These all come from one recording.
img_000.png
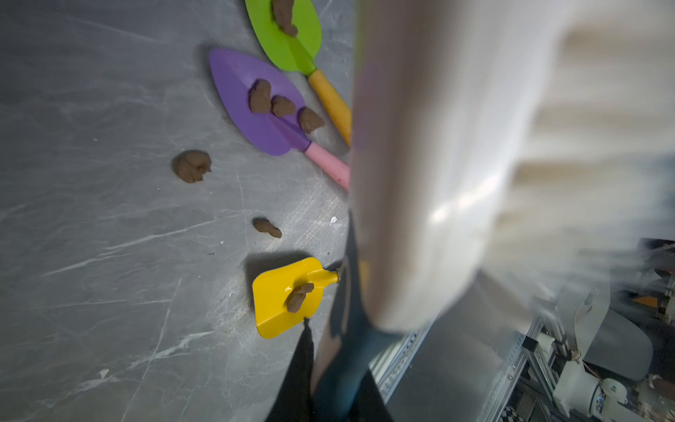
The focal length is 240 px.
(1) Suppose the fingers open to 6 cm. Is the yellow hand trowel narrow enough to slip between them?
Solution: No
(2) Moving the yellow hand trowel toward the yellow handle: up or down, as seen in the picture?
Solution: up
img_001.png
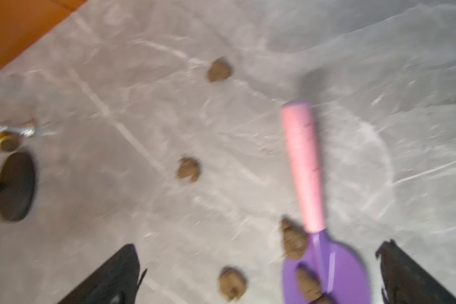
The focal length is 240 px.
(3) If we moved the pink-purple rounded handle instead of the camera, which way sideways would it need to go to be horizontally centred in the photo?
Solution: left
